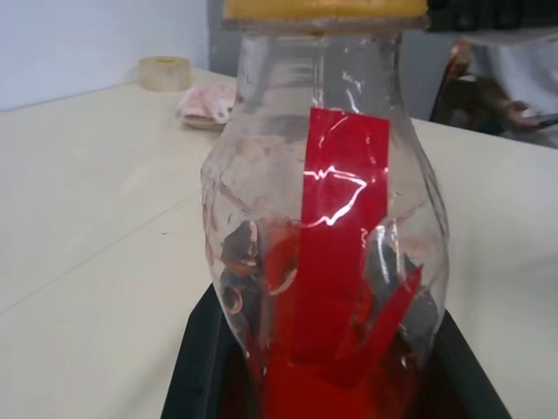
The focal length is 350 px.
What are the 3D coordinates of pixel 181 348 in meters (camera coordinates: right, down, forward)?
(-0.018, 0.025, 0.063)

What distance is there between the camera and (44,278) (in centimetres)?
26.7

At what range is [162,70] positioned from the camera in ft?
2.206

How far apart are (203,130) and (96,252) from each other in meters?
0.270

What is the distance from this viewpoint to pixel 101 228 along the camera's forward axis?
31.9cm

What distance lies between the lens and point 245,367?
0.208ft

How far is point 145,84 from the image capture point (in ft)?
2.238

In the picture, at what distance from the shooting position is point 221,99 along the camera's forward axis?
51.4 cm

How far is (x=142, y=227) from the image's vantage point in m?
0.323

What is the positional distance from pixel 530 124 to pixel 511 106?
7.0 centimetres

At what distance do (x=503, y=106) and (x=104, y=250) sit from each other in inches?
40.76

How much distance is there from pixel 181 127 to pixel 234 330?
49.2 cm

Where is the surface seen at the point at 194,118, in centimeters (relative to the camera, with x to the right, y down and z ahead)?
(-12.4, -13.7, 51.1)

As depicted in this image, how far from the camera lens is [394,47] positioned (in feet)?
0.204

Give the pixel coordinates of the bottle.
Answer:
(327, 227)

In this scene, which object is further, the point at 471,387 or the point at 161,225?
the point at 161,225
